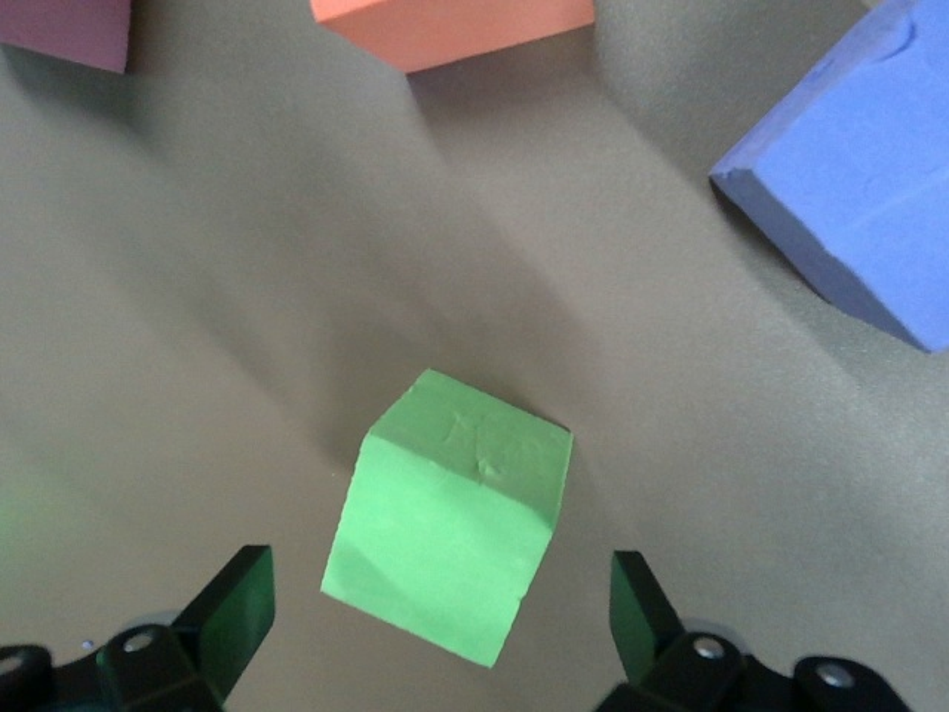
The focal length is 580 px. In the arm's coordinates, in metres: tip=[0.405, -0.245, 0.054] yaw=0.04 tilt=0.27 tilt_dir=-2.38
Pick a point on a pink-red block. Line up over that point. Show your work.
Pink-red block: at (417, 36)
Going straight down, the gripper lands at: (446, 571)
Offset right in the image ~ -0.010 m
Offset up in the image ~ 0.148 m
Image right, in the arm's axes = (cos(yaw), sin(yaw)) = (cos(0.04), sin(0.04)) = (0.999, 0.040)
Image up, in the arm's axes = (-sin(yaw), cos(yaw)) = (-0.040, 0.999)
Move = offset right * image right + offset up * image up = -0.010 * (0.999, 0.040) + 0.148 * (-0.040, 0.999) = (-0.016, 0.147) m
Target = tip + move = (0.405, -0.245) + (-0.016, 0.147) = (0.389, -0.098) m
Length of the move = sqrt((-0.016)**2 + 0.147**2) = 0.148 m
Lined up already (within 0.02 m)? 0.148 >= 0.02, so no
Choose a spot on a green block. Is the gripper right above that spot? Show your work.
Green block: at (455, 490)
Going straight down, the gripper lands at: (446, 571)
Offset right in the image ~ 0.004 m
Offset up in the image ~ 0.027 m
Image right, in the arm's axes = (cos(yaw), sin(yaw)) = (cos(0.04), sin(0.04)) = (0.999, 0.040)
Image up, in the arm's axes = (-sin(yaw), cos(yaw)) = (-0.040, 0.999)
Move = offset right * image right + offset up * image up = 0.004 * (0.999, 0.040) + 0.027 * (-0.040, 0.999) = (0.003, 0.027) m
Target = tip + move = (0.405, -0.245) + (0.003, 0.027) = (0.408, -0.218) m
Length of the move = sqrt(0.003**2 + 0.027**2) = 0.027 m
Lined up (within 0.02 m)? 0.027 >= 0.02, so no
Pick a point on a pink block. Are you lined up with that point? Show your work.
Pink block: at (77, 30)
Going straight down, the gripper lands at: (446, 571)
Offset right in the image ~ -0.131 m
Offset up in the image ~ 0.161 m
Image right, in the arm's axes = (cos(yaw), sin(yaw)) = (cos(0.04), sin(0.04)) = (0.999, 0.040)
Image up, in the arm's axes = (-sin(yaw), cos(yaw)) = (-0.040, 0.999)
Move = offset right * image right + offset up * image up = -0.131 * (0.999, 0.040) + 0.161 * (-0.040, 0.999) = (-0.137, 0.156) m
Target = tip + move = (0.405, -0.245) + (-0.137, 0.156) = (0.268, -0.089) m
Length of the move = sqrt((-0.137)**2 + 0.156**2) = 0.208 m
Lined up (within 0.02 m)? 0.208 >= 0.02, so no
